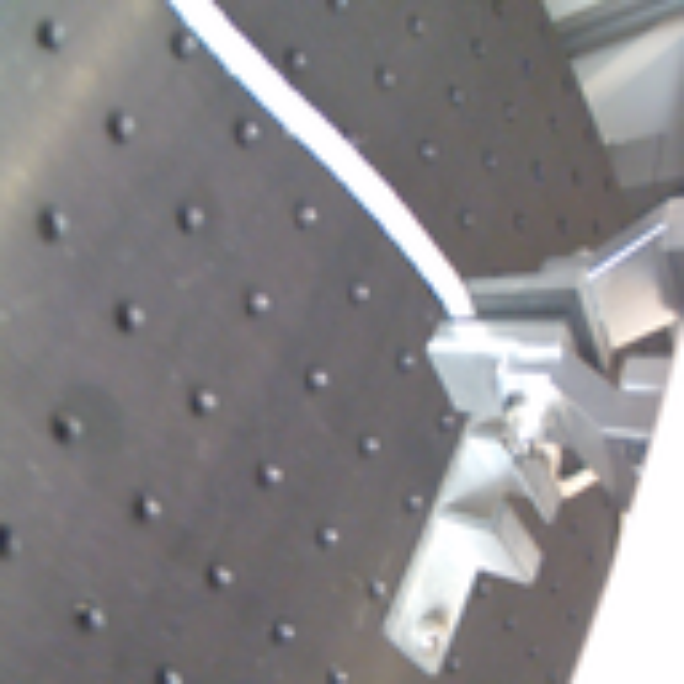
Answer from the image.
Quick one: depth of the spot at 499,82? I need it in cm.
Depth: 21.1 centimeters.
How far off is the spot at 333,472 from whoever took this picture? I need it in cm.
It's 16.0 centimeters away.
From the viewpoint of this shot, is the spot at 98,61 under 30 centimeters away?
Yep.
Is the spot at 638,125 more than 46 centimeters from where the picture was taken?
Yep.
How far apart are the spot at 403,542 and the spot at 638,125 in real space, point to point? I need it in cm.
It's about 107.6 centimeters.
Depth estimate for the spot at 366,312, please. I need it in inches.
The depth is 6.6 inches.
